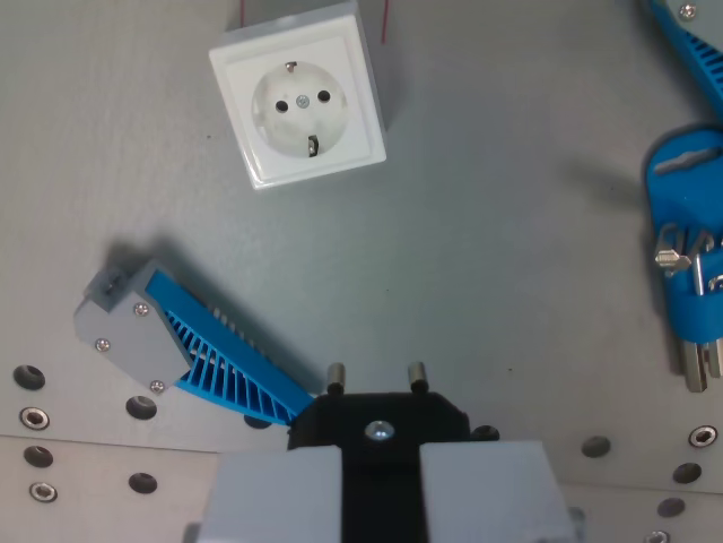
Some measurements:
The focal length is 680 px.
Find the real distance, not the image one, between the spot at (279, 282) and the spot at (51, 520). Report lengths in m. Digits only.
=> 0.241
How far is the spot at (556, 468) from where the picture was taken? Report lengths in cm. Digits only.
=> 44.3
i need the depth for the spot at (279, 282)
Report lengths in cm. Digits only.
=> 37.9
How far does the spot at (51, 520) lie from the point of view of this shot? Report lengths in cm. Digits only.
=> 45.9
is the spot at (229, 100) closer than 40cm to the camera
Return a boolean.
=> true
